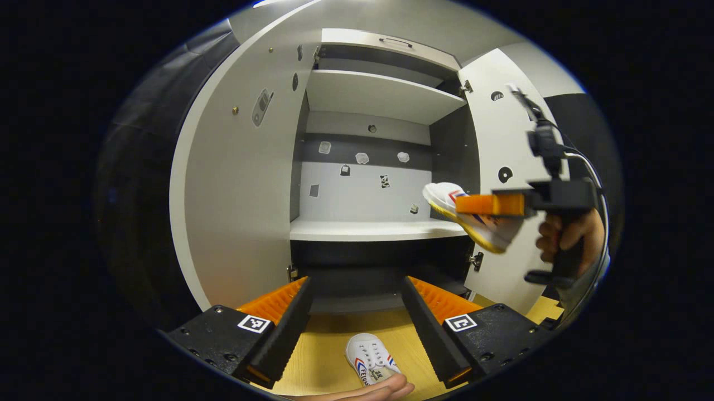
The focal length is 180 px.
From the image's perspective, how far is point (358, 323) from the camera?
14.47 inches

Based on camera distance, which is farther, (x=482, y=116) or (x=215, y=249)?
(x=482, y=116)

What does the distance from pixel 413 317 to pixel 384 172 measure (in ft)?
1.773

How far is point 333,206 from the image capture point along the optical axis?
57.8 cm

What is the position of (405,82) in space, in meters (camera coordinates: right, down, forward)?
(0.135, -0.373, 0.370)

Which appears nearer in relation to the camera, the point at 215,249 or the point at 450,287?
the point at 215,249

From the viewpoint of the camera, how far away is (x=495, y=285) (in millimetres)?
263

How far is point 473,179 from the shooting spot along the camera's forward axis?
399 millimetres

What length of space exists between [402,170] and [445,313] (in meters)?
0.572

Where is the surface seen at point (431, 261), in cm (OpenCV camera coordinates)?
(26.4, 24.1, 55.7)

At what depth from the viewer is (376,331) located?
333 millimetres

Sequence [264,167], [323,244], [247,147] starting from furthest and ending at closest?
[323,244]
[264,167]
[247,147]

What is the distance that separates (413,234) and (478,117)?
0.400 meters

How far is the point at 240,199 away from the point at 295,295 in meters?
0.097

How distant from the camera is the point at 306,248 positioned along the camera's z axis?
1.738 ft

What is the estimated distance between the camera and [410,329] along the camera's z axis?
330 millimetres

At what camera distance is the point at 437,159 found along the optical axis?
1.904 feet
